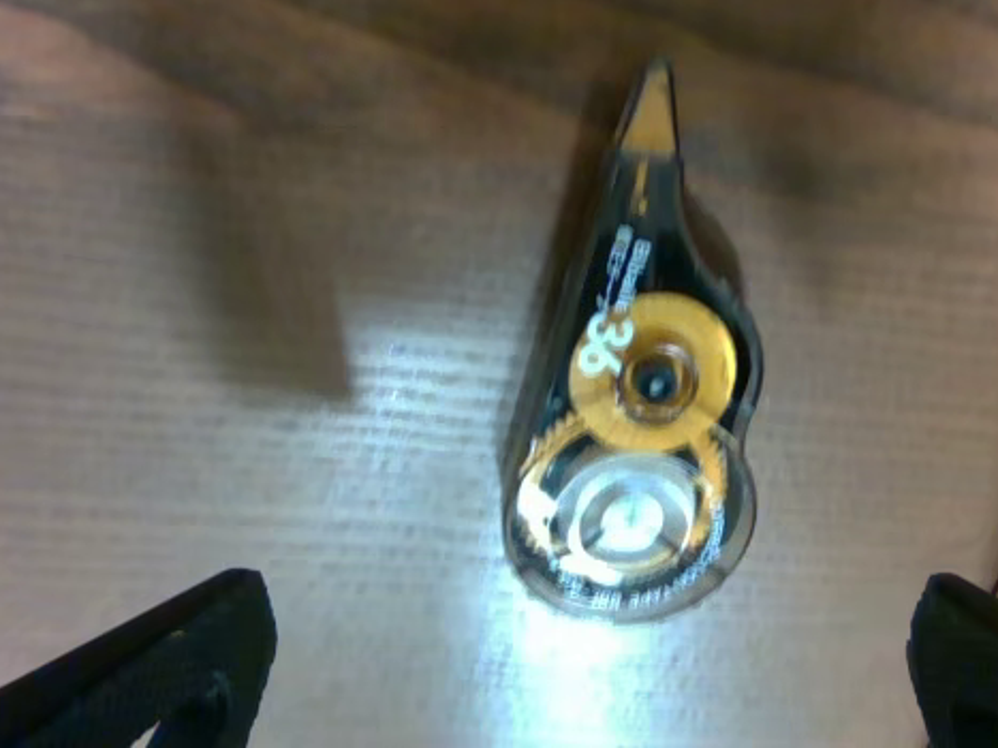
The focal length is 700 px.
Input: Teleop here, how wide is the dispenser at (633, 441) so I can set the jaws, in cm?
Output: 3.7
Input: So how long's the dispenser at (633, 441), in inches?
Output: 3.9
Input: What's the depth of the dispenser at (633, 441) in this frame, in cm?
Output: 12.0
